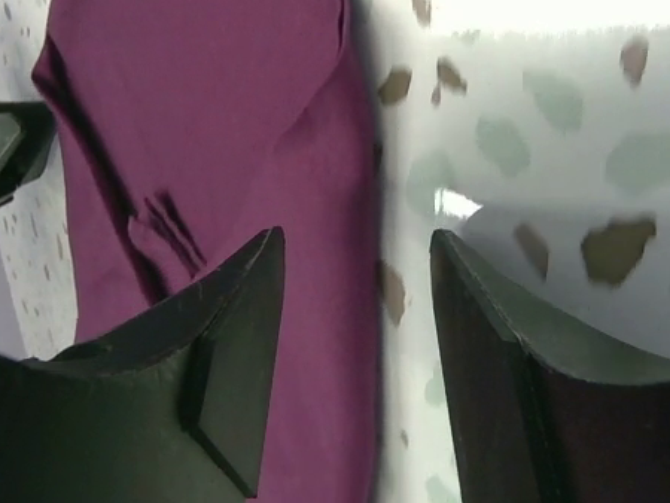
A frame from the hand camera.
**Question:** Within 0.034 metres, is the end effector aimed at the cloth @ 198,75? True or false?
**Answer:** false

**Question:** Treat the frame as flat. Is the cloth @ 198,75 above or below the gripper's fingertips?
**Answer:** The cloth @ 198,75 appears above the gripper's fingertips in the frame.

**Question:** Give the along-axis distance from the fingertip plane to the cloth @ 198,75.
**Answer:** 9.2 centimetres more.

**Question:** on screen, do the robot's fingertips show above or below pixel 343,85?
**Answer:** The robot's fingertips appear below pixel 343,85 in the picture.

